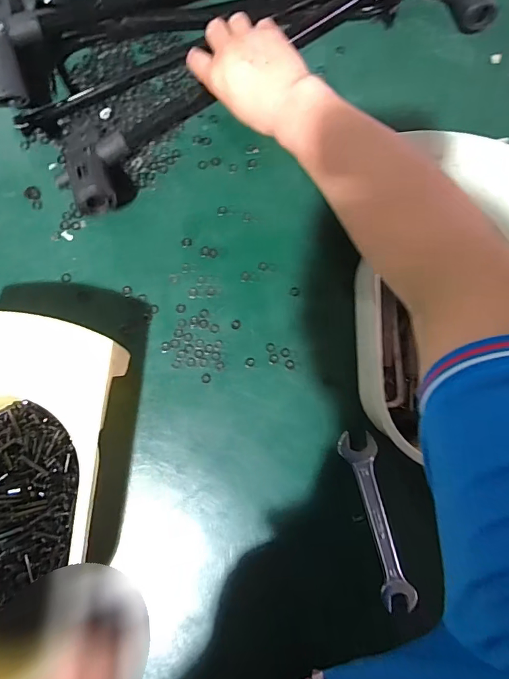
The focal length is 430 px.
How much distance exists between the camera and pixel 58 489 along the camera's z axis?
394mm

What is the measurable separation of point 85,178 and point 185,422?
24.5 centimetres

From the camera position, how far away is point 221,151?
458 millimetres

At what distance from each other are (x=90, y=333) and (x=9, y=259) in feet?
0.517

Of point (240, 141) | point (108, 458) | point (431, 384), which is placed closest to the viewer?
point (431, 384)

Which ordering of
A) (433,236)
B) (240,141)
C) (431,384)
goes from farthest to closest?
(240,141) > (433,236) > (431,384)

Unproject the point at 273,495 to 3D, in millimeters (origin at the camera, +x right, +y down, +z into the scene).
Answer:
(19, 151, 421)

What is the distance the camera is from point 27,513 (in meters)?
0.385

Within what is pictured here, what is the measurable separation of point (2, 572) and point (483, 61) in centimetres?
71.5

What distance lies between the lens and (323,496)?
431 mm

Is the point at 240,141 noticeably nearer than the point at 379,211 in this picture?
No

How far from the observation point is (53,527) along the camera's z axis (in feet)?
1.263

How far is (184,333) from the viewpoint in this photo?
43.7cm

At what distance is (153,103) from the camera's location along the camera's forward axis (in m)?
0.457

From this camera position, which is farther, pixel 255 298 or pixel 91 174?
pixel 255 298

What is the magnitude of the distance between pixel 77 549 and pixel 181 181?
352 mm

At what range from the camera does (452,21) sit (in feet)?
1.600

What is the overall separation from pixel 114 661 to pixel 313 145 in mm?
483

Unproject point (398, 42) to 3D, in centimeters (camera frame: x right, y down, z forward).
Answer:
(16.2, -33.5, 49.0)

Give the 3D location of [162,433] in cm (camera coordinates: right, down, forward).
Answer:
(-9.0, 9.2, 42.6)

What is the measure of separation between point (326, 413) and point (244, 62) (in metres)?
0.330

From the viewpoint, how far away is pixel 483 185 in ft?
1.253
